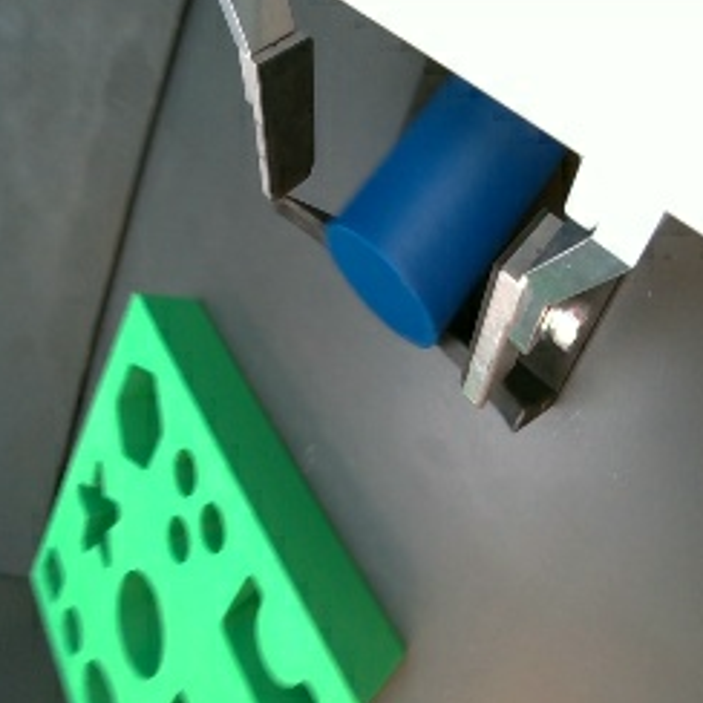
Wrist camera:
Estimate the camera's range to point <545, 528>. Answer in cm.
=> 20.7 cm.
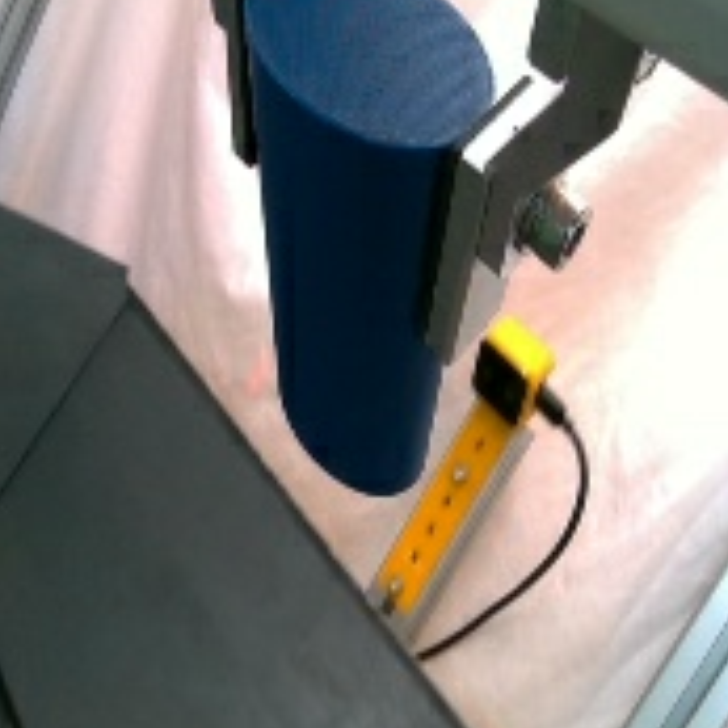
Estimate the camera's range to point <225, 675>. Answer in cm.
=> 41.0 cm.
